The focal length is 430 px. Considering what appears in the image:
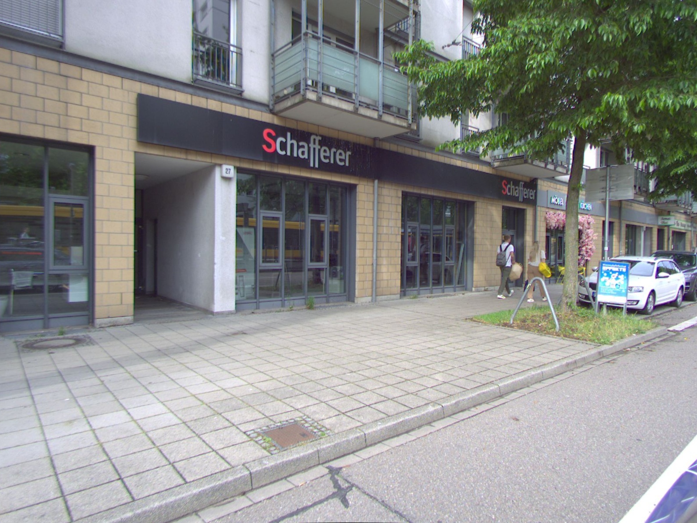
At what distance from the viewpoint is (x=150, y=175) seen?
10.3m

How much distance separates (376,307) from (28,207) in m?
7.82

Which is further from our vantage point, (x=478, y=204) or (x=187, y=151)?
(x=478, y=204)

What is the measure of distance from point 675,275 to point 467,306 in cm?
660

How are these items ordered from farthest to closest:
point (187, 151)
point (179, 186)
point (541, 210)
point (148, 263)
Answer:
point (541, 210) → point (148, 263) → point (179, 186) → point (187, 151)

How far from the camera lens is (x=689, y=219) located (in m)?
31.8

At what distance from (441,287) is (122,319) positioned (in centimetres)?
939

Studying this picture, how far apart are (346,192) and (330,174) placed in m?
1.09

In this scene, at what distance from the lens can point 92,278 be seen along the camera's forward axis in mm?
7594

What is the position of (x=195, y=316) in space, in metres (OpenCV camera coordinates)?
(-3.01, 1.04, 8.58)

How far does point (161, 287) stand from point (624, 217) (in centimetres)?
2294

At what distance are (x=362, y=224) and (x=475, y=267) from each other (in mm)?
5349

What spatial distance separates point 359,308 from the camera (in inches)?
395

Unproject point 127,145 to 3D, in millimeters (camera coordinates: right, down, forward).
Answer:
(-3863, -1950, 7587)

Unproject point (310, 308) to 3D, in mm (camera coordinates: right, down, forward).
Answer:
(-852, 1036, 9887)

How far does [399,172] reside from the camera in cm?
1176

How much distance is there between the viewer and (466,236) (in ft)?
48.4

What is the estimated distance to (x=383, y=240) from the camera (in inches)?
458

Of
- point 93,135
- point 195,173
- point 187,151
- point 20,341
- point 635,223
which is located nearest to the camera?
point 20,341

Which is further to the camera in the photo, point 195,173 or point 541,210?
point 541,210

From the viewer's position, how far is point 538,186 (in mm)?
16867

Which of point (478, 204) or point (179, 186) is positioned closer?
point (179, 186)

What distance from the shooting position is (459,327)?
7957 mm
